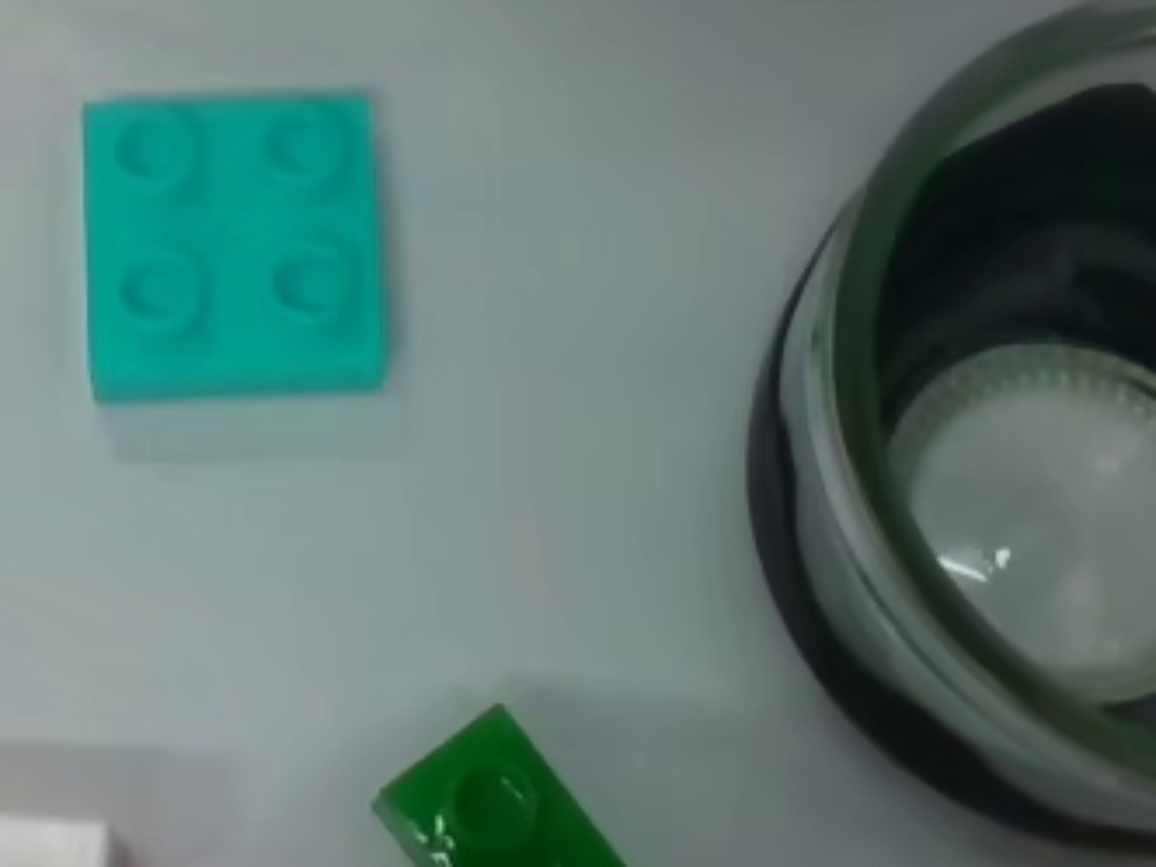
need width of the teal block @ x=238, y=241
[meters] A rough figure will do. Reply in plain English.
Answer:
The width across the teal block @ x=238, y=241 works out to 0.03 m.
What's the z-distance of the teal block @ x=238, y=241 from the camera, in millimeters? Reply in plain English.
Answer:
The teal block @ x=238, y=241 appears at a camera distance of 228 mm.
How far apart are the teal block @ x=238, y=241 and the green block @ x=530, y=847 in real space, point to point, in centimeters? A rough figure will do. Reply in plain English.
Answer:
Measured in 3D, the distance from the teal block @ x=238, y=241 to the green block @ x=530, y=847 is 7 cm.
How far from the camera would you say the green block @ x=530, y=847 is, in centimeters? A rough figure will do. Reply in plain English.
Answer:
The z-distance from the camera to the green block @ x=530, y=847 is 21 cm.
